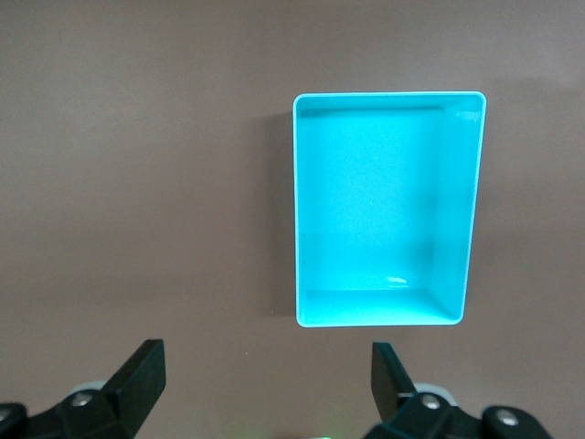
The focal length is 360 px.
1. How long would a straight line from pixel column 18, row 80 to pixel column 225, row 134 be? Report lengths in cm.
31.8
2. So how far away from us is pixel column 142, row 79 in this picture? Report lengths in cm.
52.6
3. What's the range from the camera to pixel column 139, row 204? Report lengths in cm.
57.0
